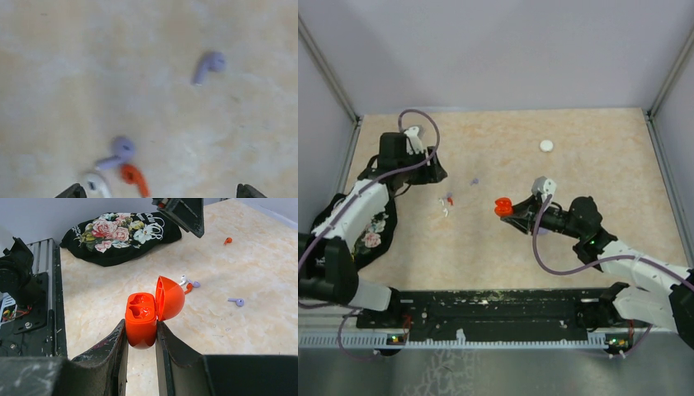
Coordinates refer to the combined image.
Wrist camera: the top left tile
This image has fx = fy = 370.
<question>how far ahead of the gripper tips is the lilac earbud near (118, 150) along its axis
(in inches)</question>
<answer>Still 3.5 in.</answer>
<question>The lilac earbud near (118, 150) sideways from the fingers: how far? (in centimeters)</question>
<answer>Estimate: 3.2 cm left.</answer>
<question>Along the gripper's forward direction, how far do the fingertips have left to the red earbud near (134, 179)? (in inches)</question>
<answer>Still 3.0 in.</answer>
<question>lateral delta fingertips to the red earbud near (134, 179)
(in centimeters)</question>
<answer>My estimate is 2.1 cm left.</answer>
